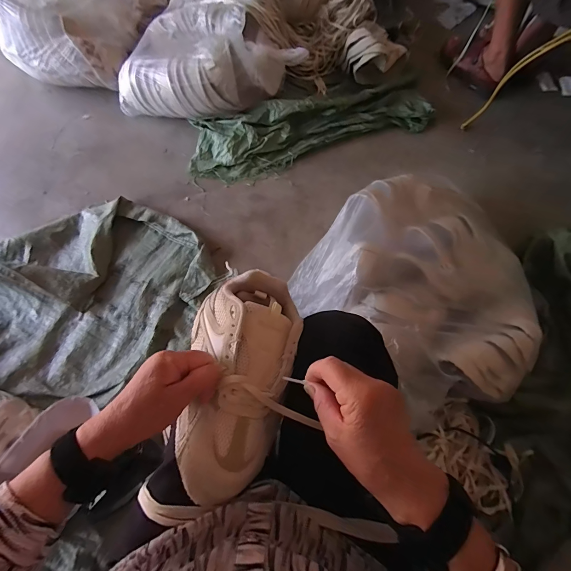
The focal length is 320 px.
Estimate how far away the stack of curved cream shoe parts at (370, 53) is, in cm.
104.1
